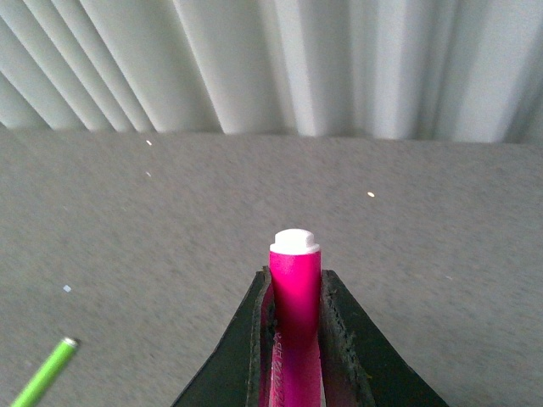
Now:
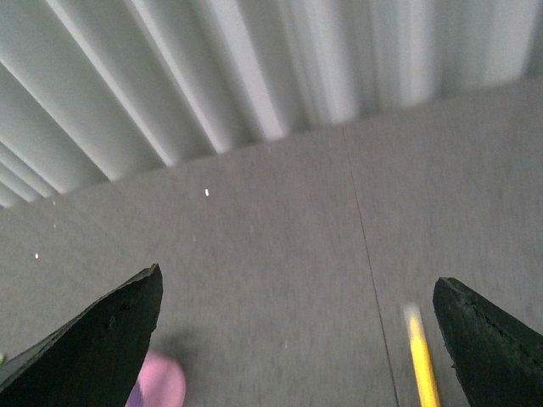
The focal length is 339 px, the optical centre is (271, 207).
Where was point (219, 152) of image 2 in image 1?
[385, 142]
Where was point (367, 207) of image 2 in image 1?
out of view
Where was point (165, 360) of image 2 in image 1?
out of view
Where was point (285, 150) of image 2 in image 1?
[495, 167]
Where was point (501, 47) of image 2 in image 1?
out of view
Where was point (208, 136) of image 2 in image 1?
[380, 117]
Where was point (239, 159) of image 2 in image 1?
[420, 162]
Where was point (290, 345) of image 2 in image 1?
out of view
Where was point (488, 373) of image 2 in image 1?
on the gripper
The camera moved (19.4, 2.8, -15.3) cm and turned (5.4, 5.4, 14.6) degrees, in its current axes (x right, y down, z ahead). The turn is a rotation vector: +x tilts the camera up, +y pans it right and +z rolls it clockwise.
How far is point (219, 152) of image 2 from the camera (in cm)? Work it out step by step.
In image 1: (385, 142)
Lens distortion: small
With the camera's turn undone = (385, 142) rotated by (-5.4, -5.4, -14.6) degrees = (334, 154)
Shift in x = 334 - 219 = 115 px
Pixels from centre = 334 - 271 = 63 px
Depth = (focal length × move right - pixels from centre × move ahead) / shift = (339 × 19.4 - 63 × (-15.3)) / 115 = (6576.6 - (-963.9)) / 115 = 7540.5 / 115 = 65.6 cm
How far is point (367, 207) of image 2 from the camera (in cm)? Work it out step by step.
In image 1: out of view, so can't triangulate
Estimated depth ≈ 45.4 cm
